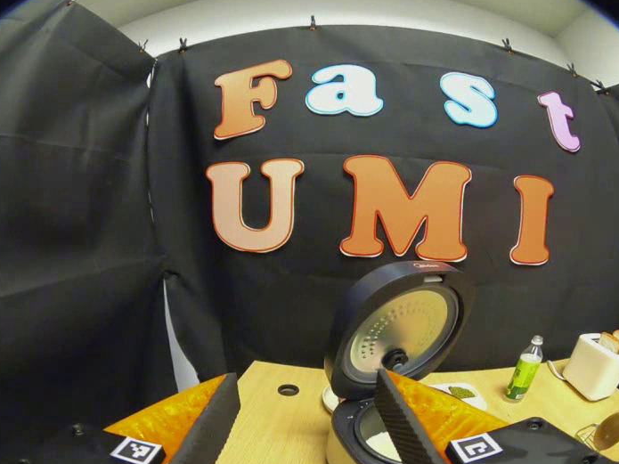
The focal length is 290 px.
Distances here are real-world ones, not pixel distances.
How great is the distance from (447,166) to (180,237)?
2.917ft

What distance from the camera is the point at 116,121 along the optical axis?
0.73 meters

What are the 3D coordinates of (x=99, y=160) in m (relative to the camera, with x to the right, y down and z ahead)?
(-0.629, -0.265, 0.666)

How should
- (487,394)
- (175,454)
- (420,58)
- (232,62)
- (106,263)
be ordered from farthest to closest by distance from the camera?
1. (232,62)
2. (420,58)
3. (106,263)
4. (487,394)
5. (175,454)

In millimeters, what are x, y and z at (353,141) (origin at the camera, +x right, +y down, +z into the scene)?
(125, -298, 775)

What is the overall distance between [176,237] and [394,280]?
818 millimetres

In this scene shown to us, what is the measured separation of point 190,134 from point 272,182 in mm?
403

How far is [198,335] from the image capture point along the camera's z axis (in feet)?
3.09

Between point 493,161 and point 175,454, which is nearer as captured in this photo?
point 175,454

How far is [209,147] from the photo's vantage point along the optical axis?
869mm

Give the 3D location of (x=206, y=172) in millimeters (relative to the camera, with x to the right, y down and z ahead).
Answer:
(-337, -229, 877)

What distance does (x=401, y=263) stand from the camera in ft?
1.11

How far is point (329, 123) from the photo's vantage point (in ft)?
2.59

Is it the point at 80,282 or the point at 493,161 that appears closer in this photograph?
the point at 80,282

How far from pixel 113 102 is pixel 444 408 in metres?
1.13

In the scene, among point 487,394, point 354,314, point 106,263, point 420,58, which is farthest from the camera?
point 420,58

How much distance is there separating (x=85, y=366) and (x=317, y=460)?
0.64 m

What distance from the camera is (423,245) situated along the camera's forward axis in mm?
743

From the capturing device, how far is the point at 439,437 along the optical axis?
0.07 metres

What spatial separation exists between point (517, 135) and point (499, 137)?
83 mm

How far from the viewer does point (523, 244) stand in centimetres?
69.9

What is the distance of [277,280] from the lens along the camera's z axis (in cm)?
84.7

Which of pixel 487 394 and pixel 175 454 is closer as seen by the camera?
pixel 175 454
